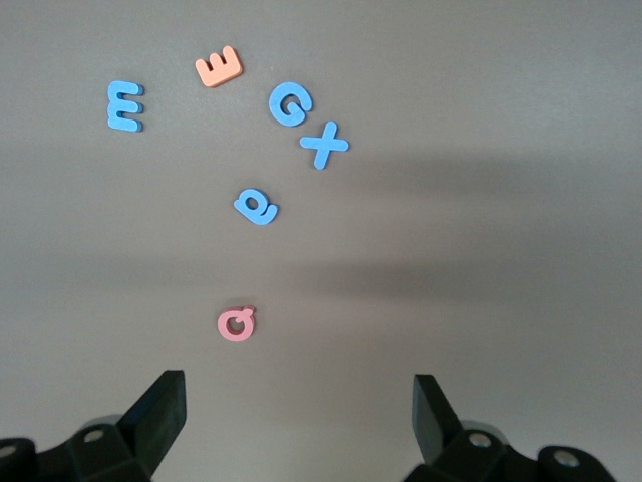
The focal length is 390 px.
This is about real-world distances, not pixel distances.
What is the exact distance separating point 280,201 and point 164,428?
22.2 cm

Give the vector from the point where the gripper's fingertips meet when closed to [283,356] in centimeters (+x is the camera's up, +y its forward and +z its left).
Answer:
(-4.4, 20.7, 2.9)

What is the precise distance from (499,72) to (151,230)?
31.2 cm

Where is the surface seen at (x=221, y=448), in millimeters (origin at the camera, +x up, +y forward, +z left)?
(-213, 405, 108)

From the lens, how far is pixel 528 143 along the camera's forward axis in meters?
0.311

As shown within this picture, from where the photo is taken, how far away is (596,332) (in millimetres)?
357

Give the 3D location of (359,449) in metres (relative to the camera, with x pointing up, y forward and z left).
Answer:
(-0.211, 0.401, -0.037)

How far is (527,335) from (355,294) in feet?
0.544

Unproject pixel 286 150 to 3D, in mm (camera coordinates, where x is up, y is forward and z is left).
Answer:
(78, 317, 31)

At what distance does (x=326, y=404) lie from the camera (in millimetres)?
386

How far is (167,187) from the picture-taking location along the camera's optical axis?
1.077 ft

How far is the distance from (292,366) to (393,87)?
0.264 m

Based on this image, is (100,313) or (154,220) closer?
(154,220)

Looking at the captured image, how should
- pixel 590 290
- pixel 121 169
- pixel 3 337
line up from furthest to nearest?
pixel 3 337, pixel 590 290, pixel 121 169

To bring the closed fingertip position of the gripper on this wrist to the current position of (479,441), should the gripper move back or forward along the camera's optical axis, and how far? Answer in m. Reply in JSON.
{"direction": "back", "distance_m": 0.060}

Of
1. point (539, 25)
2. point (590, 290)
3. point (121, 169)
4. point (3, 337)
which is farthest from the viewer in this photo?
point (3, 337)

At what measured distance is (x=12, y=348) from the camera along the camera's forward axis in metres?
0.375

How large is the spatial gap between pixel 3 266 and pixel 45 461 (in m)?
0.335

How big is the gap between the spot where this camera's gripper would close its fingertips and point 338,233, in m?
0.188

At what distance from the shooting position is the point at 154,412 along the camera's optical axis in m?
0.124

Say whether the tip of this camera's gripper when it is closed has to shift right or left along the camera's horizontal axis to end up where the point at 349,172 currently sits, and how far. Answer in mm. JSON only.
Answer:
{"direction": "right", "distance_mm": 31}

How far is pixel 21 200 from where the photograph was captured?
334mm

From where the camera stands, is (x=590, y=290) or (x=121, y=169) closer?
(x=121, y=169)

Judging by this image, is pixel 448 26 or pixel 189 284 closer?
pixel 448 26

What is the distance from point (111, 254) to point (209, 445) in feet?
0.723

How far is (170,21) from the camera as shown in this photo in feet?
0.958

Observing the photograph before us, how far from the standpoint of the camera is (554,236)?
33.2cm
